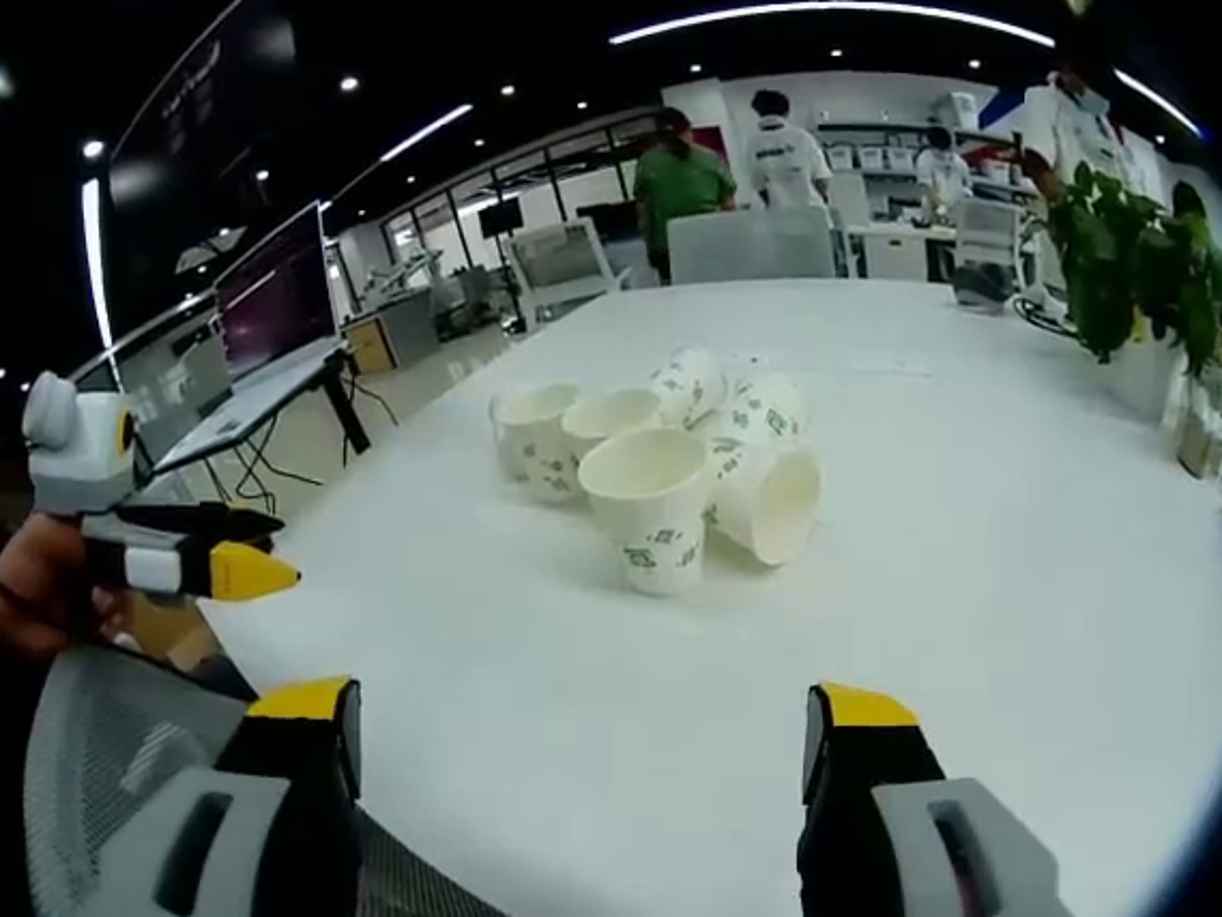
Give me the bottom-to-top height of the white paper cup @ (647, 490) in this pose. Approx. 0.081 m
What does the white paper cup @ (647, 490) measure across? Approx. 0.059 m
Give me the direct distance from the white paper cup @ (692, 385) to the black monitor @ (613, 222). Approx. 4.362 m
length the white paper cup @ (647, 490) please Approx. 0.099 m
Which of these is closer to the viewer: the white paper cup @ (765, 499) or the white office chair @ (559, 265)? The white paper cup
